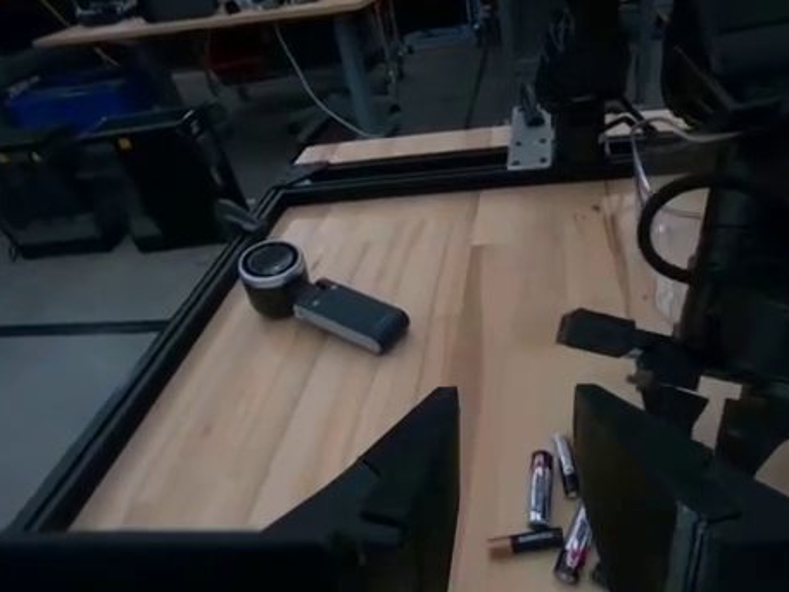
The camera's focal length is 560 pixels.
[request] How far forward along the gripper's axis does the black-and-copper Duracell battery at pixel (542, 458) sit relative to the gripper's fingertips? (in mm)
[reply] 205 mm
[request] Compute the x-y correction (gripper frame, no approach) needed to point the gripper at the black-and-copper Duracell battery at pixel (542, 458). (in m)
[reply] Right 0.044 m, then down 0.150 m
